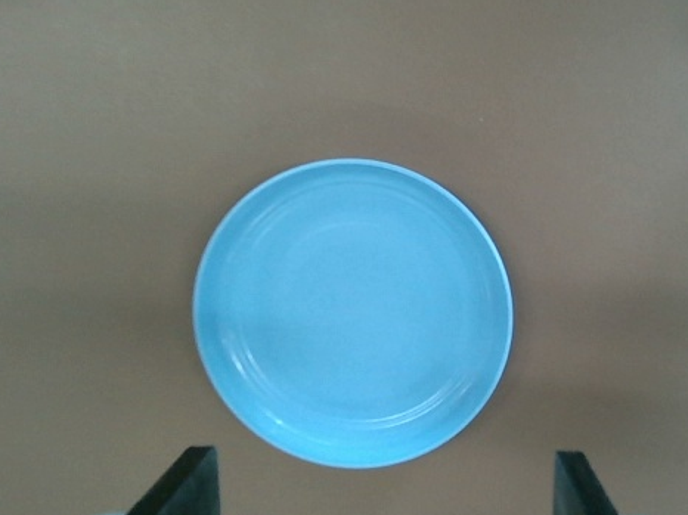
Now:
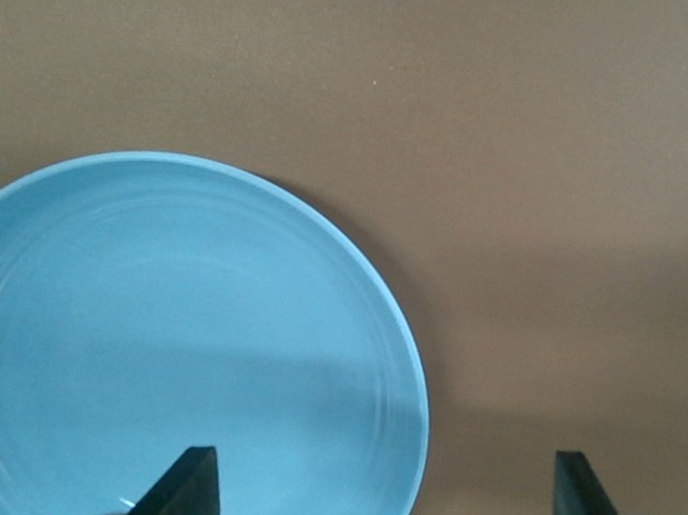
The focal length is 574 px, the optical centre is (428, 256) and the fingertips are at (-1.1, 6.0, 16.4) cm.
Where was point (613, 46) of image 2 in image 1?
[621, 103]
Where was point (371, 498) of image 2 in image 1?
[457, 394]
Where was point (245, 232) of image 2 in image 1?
[401, 208]
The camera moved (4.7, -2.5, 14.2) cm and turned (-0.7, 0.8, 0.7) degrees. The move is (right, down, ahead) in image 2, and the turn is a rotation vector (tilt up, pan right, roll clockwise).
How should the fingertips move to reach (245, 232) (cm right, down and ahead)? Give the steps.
In image 1: (401, 208)
Lens distortion: small
Without the rotation = (401, 208) rotated by (0.7, -0.8, -0.7) degrees = (392, 201)
Disparity in x = 392 − 245 = 147 px
Pixels from centre = 392 − 428 = -36 px
Depth = (focal length × move right − pixels from centre × move ahead) ÷ disparity = (574 × 4.7 − (-36) × 14.2) ÷ 147 = (2697.8 − (-511.2)) ÷ 147 = 3209 ÷ 147 = 21.8 cm
Right of the camera = (x − centre x) × depth ÷ focal length = (245 − 428) × 21.8 ÷ 574 = -7.0 cm
Down from the camera = (y − centre y) × depth ÷ focal length = (232 − 256) × 21.8 ÷ 574 = -0.9 cm
From the fingertips = (right, down, depth) − fingertips = (-7.0, -0.9, 21.8) − (-1.1, 6.0, 16.4) = (-5.9, -6.9, 5.4) cm
Is that point where the fingertips would close? no
